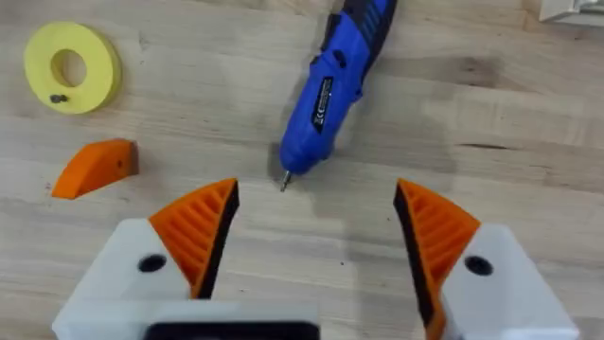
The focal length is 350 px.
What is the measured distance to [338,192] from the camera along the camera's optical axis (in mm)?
371

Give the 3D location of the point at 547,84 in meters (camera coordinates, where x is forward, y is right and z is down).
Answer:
(0.341, 0.246, -0.085)

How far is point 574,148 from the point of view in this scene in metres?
0.35

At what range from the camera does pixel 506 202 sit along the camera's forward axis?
0.36 metres

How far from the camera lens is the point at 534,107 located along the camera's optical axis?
346 mm

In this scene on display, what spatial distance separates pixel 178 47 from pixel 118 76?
6.7 centimetres

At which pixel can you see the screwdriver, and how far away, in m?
[331,90], 0.311 m

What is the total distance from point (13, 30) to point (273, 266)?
0.36m

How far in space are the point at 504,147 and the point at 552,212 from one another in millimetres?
90

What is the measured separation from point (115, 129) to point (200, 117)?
9.3 centimetres

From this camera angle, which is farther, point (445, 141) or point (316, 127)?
point (445, 141)

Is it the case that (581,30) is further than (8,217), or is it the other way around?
(8,217)

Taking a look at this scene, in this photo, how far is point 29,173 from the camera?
1.251ft

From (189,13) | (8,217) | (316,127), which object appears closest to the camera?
(316,127)

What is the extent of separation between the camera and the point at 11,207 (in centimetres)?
39.0

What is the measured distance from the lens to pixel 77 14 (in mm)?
350

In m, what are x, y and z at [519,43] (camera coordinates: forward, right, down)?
(0.335, 0.213, -0.125)

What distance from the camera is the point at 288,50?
1.140ft
